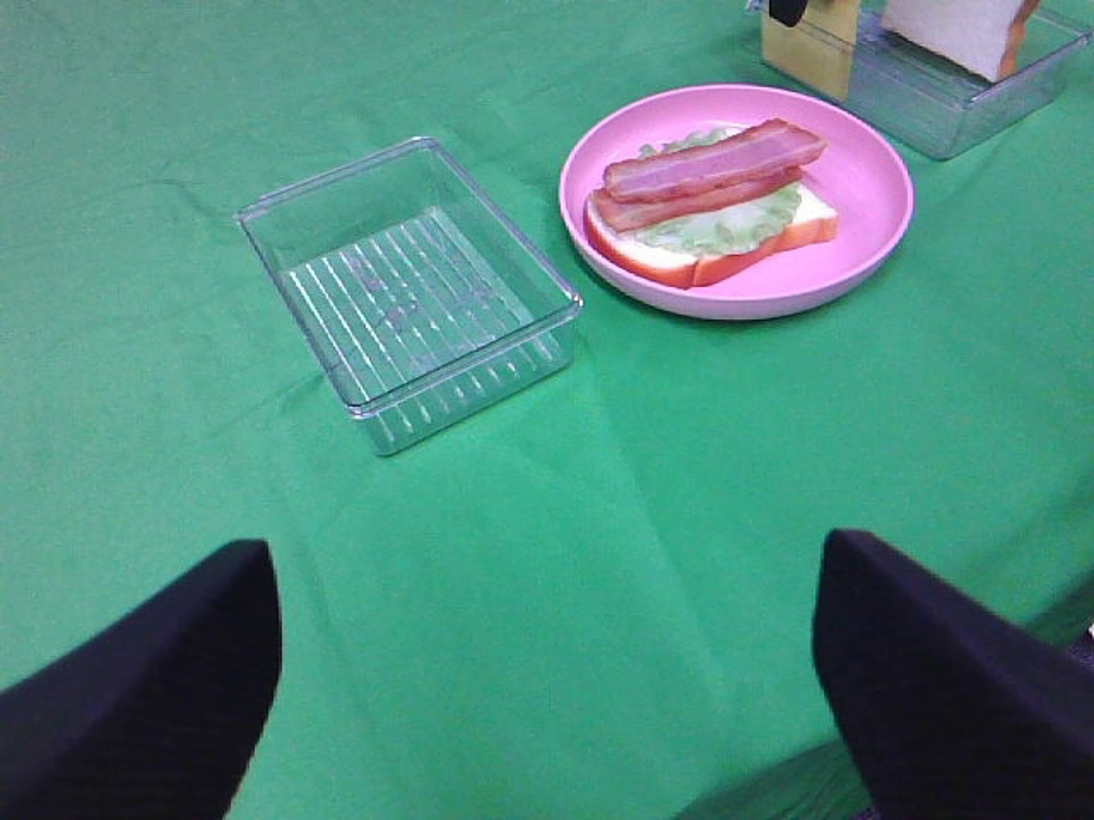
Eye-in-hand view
1. Tell me the move, in the camera's own directions (left/right, up/down, forward/back), that brings the bread slice located at 978,35 to where the plate located at 860,175 is. In cm, please. Use signs: + is right and down and forward. Answer in JSON.
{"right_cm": -10.7, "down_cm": 11.4, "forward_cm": -6.5}
2. Compared with the bacon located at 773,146, is the bread slice further right or left in the photo? Answer in JSON.
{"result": "right"}
